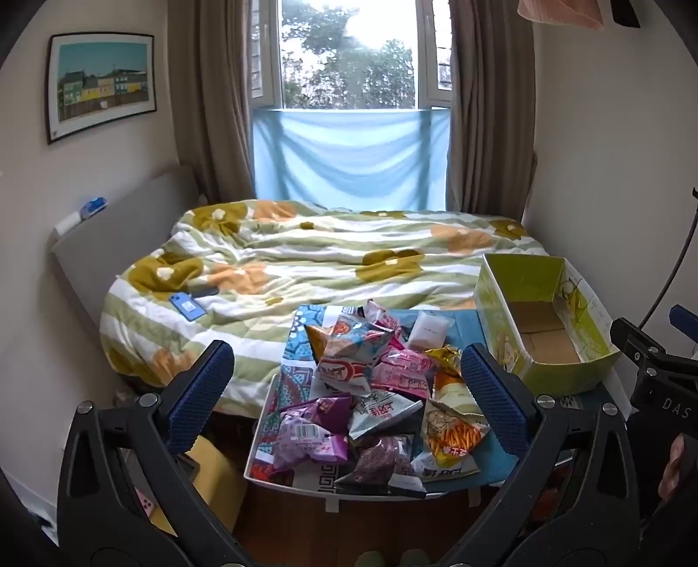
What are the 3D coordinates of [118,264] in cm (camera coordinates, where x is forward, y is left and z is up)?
(76.5, 90.7, 0.9)

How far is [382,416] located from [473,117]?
1.57 meters

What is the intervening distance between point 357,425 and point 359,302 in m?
0.61

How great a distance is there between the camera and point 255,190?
1.53m

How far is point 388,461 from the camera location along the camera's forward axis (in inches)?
10.74

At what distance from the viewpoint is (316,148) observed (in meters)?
1.52

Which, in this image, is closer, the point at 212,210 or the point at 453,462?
the point at 453,462

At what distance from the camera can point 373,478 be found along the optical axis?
10.29 inches

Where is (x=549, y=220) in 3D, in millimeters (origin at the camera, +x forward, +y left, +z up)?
(1227, -1167, 272)

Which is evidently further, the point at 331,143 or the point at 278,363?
the point at 331,143

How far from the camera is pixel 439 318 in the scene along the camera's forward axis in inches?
21.51

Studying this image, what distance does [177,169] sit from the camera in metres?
1.28

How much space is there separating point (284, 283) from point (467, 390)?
2.689 feet

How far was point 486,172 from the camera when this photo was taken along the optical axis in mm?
1472

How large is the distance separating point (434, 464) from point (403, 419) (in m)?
0.10

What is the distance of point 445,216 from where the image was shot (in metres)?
1.51

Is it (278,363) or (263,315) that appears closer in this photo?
(278,363)

